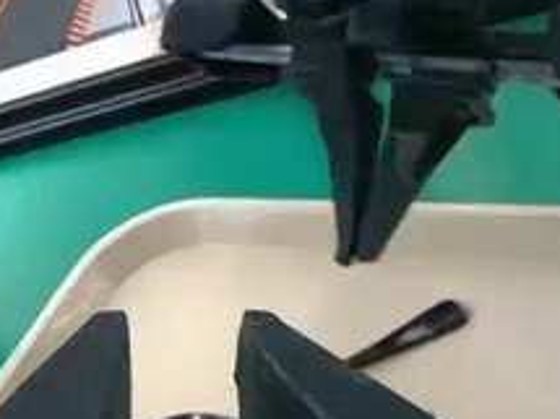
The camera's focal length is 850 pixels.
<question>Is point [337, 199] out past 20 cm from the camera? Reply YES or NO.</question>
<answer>YES</answer>
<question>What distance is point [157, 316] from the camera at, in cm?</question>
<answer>Its depth is about 47.5 cm.</answer>
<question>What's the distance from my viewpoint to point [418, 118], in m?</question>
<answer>Looks like 0.339 m.</answer>
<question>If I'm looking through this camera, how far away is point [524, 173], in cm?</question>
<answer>I'd say 49.3 cm.</answer>
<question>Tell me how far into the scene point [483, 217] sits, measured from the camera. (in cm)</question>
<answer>It's roughly 43.3 cm from the lens.</answer>
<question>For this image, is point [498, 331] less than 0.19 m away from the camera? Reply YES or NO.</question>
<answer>NO</answer>
